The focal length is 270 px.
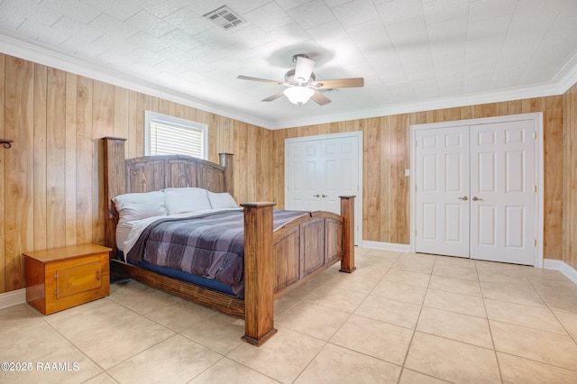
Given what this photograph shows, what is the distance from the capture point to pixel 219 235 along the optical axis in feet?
7.36

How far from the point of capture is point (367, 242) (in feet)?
16.6

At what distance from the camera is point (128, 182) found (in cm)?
345

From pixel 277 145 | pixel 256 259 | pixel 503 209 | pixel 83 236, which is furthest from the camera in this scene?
pixel 277 145

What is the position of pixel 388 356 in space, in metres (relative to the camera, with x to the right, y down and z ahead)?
(0.66, 1.09, 1.79)

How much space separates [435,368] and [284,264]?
1.25m

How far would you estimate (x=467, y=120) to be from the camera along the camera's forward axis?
14.0 ft

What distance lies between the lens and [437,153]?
14.8 feet

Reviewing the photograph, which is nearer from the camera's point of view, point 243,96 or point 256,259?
point 256,259

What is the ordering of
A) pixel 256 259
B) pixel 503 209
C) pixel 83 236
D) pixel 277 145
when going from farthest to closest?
pixel 277 145 → pixel 503 209 → pixel 83 236 → pixel 256 259

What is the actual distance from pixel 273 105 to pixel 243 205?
332 cm

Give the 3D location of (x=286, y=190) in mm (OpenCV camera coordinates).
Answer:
(-50, -30, 6047)

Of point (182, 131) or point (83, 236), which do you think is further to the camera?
point (182, 131)

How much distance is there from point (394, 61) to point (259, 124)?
10.7 ft

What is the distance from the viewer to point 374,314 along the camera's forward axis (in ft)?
7.84

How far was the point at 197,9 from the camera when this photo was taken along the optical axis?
2.16m

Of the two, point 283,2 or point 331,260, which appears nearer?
point 283,2

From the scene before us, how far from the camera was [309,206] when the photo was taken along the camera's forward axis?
5773mm

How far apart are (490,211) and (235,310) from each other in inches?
162

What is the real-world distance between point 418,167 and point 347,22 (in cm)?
307

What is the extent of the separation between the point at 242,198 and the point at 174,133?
183cm

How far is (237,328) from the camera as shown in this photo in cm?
217

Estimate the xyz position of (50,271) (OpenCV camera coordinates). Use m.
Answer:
(-2.10, 0.71, 2.39)
